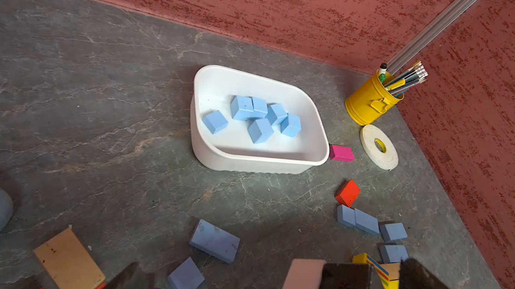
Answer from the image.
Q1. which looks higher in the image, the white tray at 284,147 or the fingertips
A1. The white tray at 284,147.

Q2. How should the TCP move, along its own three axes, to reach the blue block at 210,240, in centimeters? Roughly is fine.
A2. 8 to the left / 18 down / 17 forward

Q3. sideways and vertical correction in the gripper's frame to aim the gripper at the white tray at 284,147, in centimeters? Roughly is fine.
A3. 2 to the right / 17 down

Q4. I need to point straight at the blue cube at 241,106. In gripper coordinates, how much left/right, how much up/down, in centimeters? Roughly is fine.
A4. 5 to the left / 9 down

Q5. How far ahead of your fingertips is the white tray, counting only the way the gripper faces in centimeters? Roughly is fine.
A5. 37

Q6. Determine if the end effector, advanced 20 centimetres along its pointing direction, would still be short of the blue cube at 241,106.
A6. Yes.

